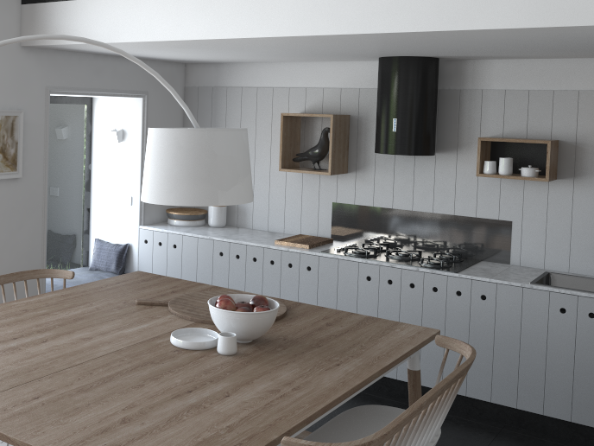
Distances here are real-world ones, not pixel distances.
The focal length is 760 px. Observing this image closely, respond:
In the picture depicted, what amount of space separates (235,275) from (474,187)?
187cm

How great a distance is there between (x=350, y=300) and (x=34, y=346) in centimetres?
276

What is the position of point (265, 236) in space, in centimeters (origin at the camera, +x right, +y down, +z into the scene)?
(-25, 11, 615)

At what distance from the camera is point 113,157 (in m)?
6.43

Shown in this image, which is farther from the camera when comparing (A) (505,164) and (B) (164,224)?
(B) (164,224)

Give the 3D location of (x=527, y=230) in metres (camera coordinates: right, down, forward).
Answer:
(1.54, 0.04, 5.43)

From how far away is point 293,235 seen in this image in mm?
6269

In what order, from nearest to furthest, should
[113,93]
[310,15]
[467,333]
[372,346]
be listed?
[372,346]
[310,15]
[467,333]
[113,93]

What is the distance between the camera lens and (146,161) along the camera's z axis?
9.61 ft

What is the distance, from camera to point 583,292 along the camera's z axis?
4.77m

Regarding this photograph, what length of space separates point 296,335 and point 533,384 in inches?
81.1

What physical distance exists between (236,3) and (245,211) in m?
2.63

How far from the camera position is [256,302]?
3.43 m

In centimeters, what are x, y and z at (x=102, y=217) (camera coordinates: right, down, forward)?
(-170, -4, 656)

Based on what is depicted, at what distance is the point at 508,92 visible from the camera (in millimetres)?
5370

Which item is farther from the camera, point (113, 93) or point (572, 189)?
point (113, 93)

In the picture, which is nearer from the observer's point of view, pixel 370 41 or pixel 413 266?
pixel 370 41

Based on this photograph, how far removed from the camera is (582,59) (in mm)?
5141

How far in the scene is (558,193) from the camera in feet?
17.4

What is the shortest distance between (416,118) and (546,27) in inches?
76.5

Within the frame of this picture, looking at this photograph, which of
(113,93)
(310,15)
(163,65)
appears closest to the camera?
(310,15)

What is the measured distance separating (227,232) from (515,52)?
104 inches

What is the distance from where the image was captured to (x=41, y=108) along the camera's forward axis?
17.2 ft
